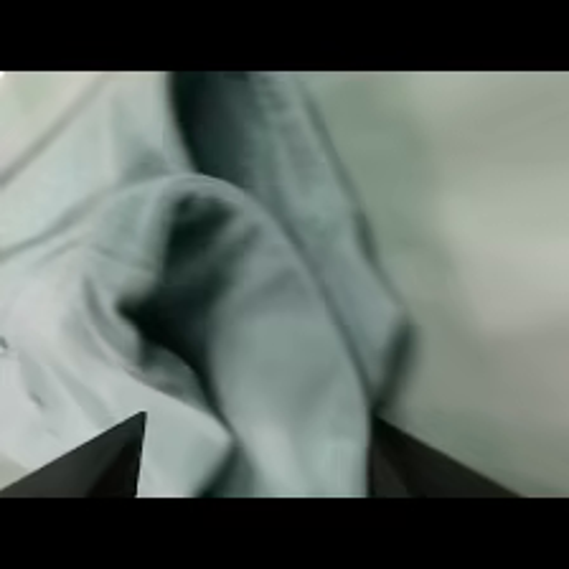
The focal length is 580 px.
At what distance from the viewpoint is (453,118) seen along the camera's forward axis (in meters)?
0.13

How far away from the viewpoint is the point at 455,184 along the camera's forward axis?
0.13 meters

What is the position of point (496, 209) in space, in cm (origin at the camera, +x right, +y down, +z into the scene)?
(5.4, -2.3, 12.7)

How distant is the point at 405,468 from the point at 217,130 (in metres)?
0.12

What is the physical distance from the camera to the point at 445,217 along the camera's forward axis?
5.32 inches

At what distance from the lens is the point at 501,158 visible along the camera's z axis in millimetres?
122

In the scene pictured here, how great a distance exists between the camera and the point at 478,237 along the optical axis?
0.432ft

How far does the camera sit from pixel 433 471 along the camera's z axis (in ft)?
0.48

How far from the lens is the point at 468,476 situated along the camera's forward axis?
142 millimetres

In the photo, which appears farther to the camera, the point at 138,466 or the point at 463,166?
the point at 138,466

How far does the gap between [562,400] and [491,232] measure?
41 millimetres

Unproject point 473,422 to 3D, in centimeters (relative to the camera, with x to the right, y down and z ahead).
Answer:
(5.8, 2.7, 14.9)

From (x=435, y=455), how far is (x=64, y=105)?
19.5cm

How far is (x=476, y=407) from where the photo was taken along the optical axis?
0.15 meters

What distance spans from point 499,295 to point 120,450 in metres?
0.11

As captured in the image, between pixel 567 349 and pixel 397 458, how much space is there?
55mm

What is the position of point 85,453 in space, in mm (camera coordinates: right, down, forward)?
(-43, 37, 156)

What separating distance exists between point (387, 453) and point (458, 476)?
2.8cm

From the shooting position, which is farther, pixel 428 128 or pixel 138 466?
pixel 138 466

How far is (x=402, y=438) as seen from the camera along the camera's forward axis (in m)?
0.17
